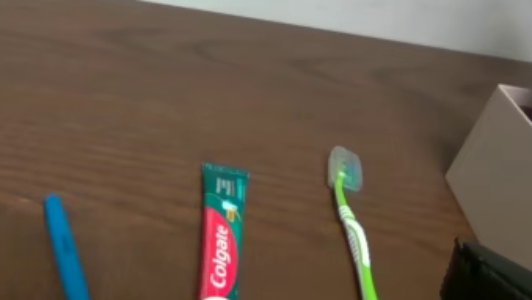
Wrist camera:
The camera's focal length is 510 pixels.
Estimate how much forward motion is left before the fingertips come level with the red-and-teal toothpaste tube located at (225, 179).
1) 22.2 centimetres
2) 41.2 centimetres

1)

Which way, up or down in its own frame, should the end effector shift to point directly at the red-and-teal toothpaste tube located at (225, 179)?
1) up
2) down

2)

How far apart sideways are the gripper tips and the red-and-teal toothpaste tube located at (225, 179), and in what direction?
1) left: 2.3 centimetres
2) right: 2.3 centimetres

2)

